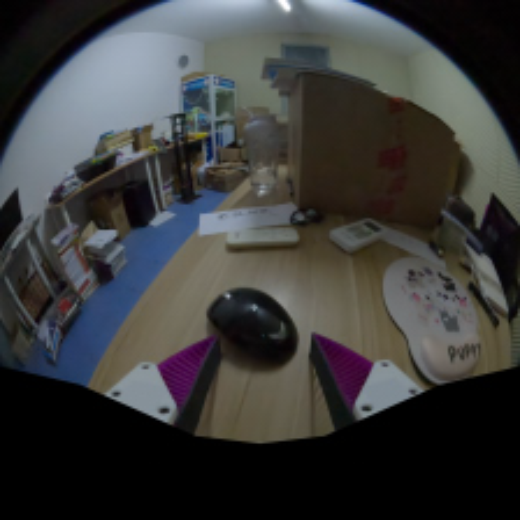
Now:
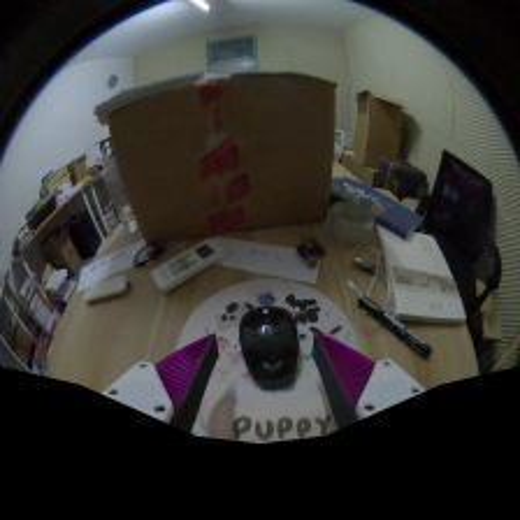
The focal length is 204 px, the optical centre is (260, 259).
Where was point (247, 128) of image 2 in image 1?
[413, 143]
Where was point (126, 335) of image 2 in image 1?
[318, 286]
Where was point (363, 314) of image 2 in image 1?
[472, 293]
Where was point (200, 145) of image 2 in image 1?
[384, 140]
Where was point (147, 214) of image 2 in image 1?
[316, 179]
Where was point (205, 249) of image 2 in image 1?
[371, 225]
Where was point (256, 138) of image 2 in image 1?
[417, 152]
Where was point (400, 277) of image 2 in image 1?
[483, 276]
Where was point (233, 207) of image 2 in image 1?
[389, 198]
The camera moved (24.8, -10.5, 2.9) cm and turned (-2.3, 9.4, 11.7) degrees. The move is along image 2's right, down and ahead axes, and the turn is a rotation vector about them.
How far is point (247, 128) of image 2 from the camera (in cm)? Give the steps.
Match in image 1: (413, 143)
Lens distortion: too large to triangulate
Depth by eye ≈ 28.9 cm
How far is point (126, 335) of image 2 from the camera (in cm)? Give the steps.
Match in image 1: (318, 286)
Lens distortion: too large to triangulate
Depth by eye ≈ 24.9 cm
